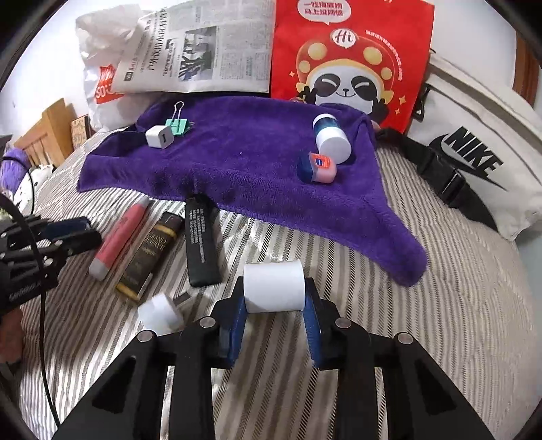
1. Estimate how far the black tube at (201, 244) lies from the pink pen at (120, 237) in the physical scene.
7.7 centimeters
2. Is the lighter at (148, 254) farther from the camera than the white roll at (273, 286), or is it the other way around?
the lighter
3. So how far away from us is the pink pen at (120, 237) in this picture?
13.7 centimeters
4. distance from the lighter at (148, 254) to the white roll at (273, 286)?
9.5 centimeters
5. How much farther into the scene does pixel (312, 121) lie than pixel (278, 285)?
16.7 centimeters
